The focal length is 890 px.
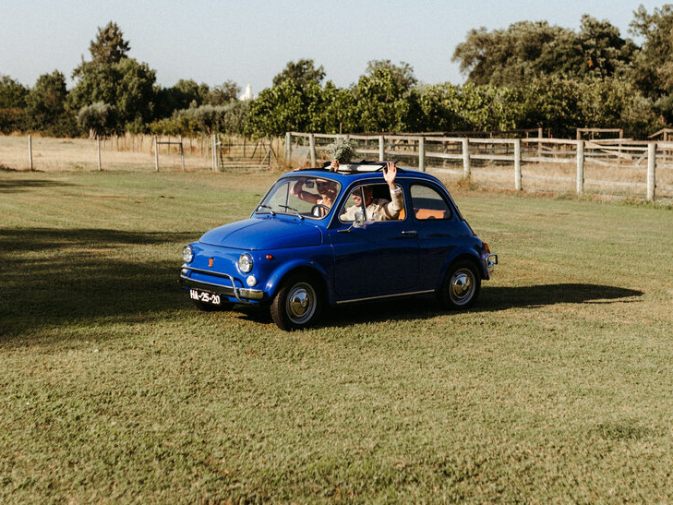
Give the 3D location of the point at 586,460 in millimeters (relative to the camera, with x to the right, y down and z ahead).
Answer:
(1484, 1230, 5243)

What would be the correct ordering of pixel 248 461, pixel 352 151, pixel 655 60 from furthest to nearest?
pixel 655 60
pixel 352 151
pixel 248 461

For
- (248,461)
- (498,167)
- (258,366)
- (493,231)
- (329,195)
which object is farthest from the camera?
(498,167)

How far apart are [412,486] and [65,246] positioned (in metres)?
11.1

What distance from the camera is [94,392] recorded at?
6567 mm

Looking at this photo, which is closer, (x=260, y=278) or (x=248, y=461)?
(x=248, y=461)

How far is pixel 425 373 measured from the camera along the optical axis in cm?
718

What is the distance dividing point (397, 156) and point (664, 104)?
42.0 metres

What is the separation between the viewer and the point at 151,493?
4767mm

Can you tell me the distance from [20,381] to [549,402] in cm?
394

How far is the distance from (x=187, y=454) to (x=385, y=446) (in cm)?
119

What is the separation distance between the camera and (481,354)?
7834 millimetres

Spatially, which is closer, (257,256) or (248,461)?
(248,461)

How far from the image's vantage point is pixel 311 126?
53.2 metres

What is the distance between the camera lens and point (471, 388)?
674cm

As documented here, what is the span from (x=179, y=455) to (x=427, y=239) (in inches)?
192

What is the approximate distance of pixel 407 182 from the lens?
380 inches

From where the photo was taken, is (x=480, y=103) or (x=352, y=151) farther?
(x=480, y=103)

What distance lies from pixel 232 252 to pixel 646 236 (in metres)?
11.5

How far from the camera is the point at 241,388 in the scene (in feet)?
22.1

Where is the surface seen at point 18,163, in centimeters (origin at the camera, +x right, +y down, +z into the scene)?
(-1613, -453, 4567)

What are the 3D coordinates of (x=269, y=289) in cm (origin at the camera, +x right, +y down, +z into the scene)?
(-64, 35, 846)

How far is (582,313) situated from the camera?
971cm
